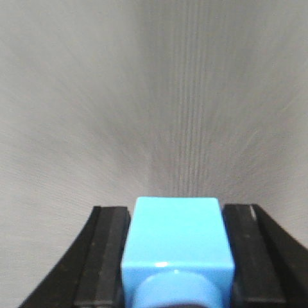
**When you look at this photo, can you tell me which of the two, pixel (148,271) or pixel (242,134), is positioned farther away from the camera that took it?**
My answer is pixel (242,134).

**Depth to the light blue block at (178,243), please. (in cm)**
8.7 cm or so.

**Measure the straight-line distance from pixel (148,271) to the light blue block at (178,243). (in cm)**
1.1 cm

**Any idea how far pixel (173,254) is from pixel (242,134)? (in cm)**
Approximately 10.4 cm.

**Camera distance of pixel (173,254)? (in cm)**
Approximately 8.4 cm.

